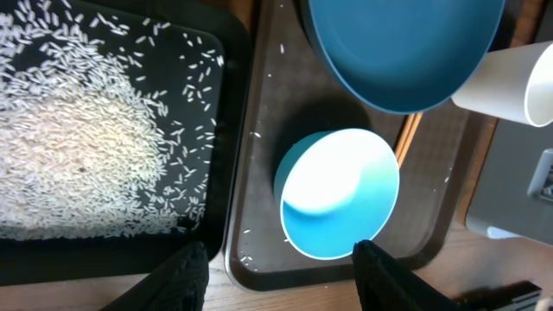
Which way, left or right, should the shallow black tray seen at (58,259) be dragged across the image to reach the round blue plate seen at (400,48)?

right

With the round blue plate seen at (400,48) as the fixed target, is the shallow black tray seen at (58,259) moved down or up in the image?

up

